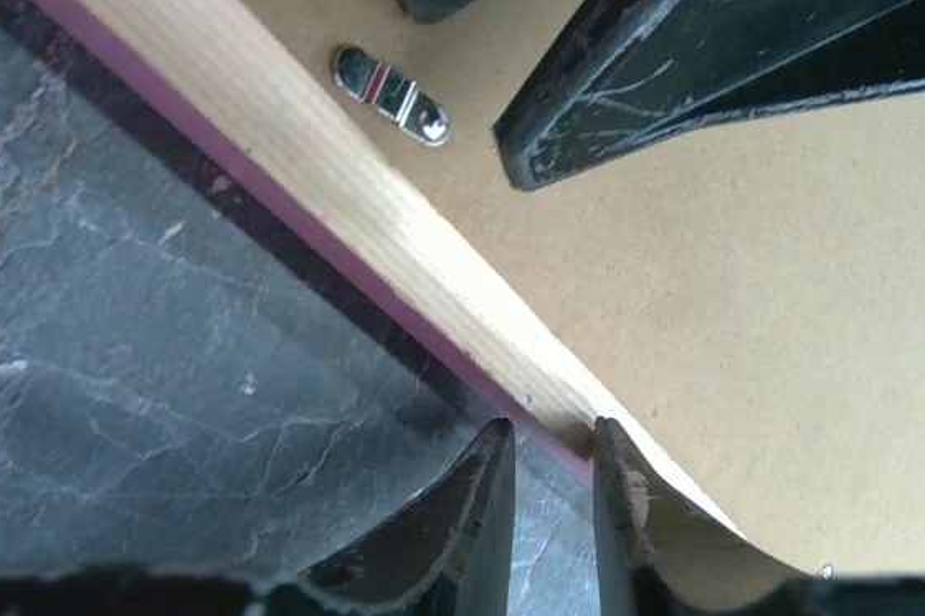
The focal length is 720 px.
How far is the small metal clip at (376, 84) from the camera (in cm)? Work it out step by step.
Actual span: about 2.3 cm
Endpoints: (333, 56), (448, 131)
Span in the image = sqrt((448 - 333)^2 + (131 - 56)^2) = 137 px
Distance from the camera = focal length * actual span / span in the image = 720 * 2.3 / 137 = 12.1 cm
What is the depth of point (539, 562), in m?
0.17
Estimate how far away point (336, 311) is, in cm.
13.3
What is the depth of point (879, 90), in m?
0.11
